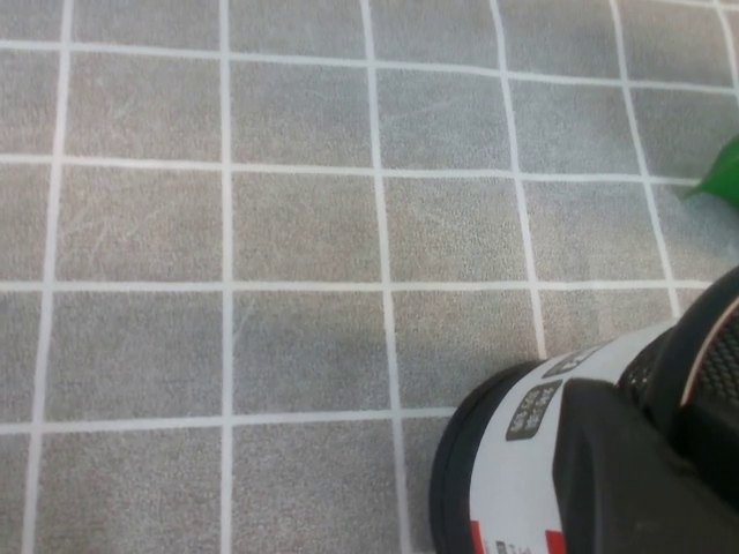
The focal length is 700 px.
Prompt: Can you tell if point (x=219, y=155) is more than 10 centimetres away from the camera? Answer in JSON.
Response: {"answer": true}

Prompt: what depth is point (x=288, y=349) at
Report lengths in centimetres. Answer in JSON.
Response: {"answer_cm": 20.1}

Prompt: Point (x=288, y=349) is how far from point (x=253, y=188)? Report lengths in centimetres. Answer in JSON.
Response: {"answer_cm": 5.2}

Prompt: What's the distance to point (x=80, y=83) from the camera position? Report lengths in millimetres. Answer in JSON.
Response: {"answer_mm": 216}

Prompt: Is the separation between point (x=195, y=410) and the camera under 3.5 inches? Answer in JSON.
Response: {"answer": false}

